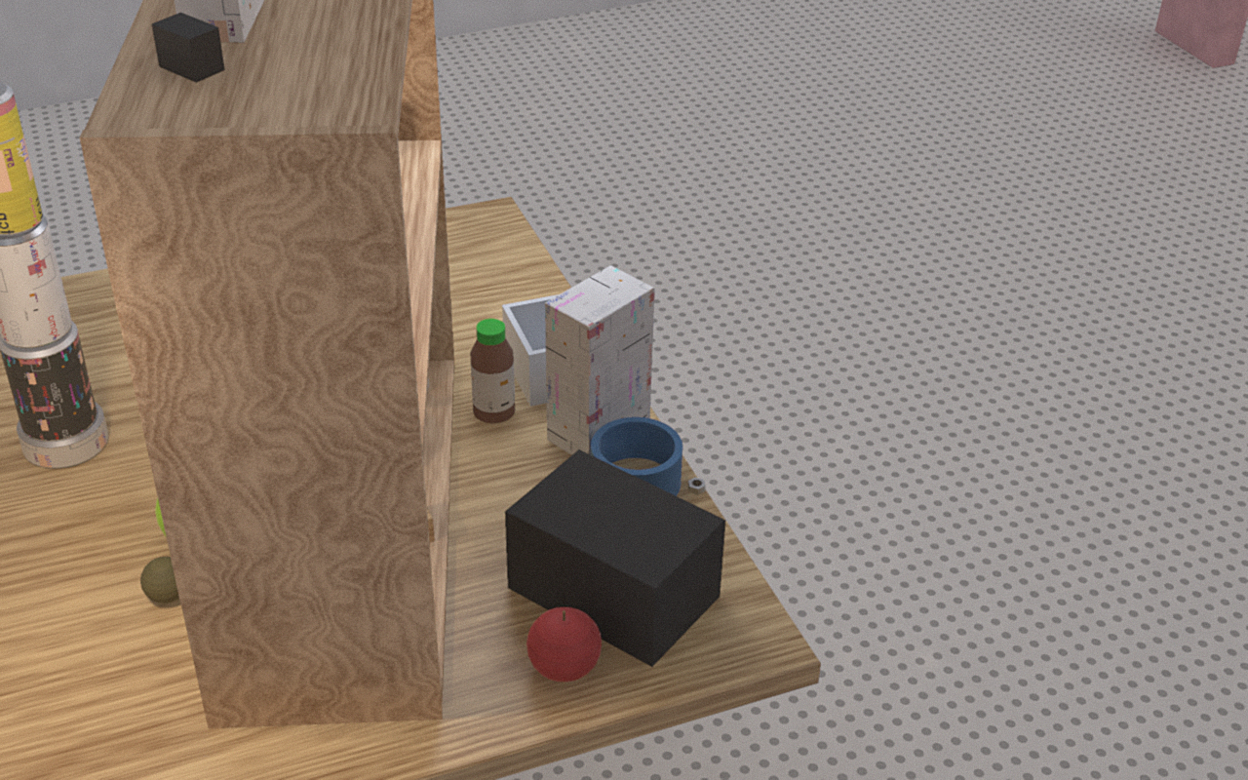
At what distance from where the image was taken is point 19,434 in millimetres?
1550

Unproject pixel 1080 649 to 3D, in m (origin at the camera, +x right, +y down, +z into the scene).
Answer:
(0.727, 0.414, 2.447)

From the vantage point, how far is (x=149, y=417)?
1.09 metres

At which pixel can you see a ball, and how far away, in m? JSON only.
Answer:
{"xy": [159, 581], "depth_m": 1.381}

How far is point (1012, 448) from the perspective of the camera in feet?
9.36

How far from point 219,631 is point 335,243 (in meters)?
0.38

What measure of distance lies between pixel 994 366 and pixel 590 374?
1730mm

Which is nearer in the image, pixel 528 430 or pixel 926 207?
pixel 528 430

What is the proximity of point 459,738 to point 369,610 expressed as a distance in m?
0.15

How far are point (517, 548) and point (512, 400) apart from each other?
0.891ft

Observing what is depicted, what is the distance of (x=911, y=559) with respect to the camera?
2607mm

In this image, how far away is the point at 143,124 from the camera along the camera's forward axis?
0.97 m

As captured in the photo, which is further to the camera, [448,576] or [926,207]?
[926,207]

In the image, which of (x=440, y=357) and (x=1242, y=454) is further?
(x=1242, y=454)

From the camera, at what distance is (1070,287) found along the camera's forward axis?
329.2 centimetres

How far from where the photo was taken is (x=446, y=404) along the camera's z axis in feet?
5.37

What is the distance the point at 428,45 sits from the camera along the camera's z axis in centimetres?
147.5

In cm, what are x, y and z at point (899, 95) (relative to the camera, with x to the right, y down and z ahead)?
(71.9, -77.0, 401.1)
